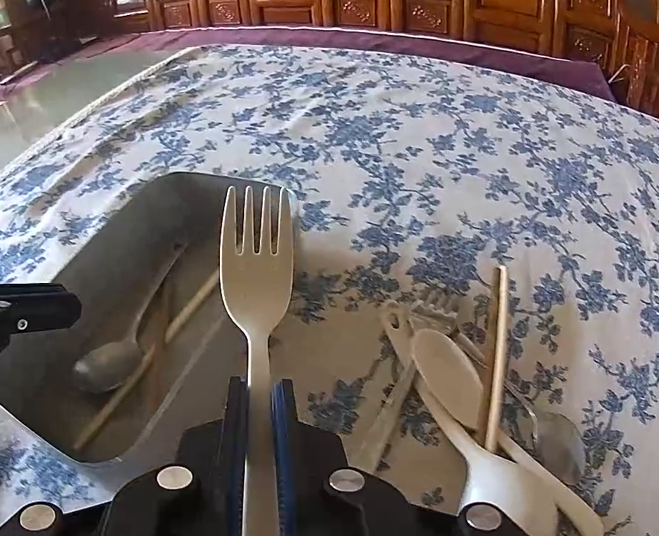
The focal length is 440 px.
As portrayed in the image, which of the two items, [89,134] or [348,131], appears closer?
[348,131]

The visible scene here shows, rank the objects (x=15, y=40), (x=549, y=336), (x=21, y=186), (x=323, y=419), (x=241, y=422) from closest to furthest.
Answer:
(x=241, y=422) → (x=323, y=419) → (x=549, y=336) → (x=21, y=186) → (x=15, y=40)

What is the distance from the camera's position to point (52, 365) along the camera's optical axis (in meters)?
0.237

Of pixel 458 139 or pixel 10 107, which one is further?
pixel 10 107

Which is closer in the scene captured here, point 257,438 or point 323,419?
point 257,438

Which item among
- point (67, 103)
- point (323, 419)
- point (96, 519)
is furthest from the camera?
point (67, 103)

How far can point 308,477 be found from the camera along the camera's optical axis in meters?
0.082

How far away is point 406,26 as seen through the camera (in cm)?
117.4

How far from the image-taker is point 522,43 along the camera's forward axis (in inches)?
41.75

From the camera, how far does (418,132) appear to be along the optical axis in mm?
454

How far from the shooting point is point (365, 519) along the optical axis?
69 millimetres

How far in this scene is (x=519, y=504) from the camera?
166 millimetres

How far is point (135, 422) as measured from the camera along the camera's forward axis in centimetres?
22.3

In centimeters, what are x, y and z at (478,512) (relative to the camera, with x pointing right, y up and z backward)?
(3.0, -4.5, -7.1)

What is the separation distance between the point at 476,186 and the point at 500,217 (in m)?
0.043

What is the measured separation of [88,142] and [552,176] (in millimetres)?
544

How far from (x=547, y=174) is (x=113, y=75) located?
742 millimetres

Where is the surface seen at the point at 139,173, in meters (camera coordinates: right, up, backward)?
(-0.194, 0.100, -0.419)

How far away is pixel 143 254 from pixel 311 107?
0.956ft

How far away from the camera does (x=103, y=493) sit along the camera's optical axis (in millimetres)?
190

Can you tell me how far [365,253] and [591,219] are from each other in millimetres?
216

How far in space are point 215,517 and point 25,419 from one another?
220mm

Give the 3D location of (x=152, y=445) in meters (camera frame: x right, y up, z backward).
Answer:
(-0.074, -0.077, -0.167)
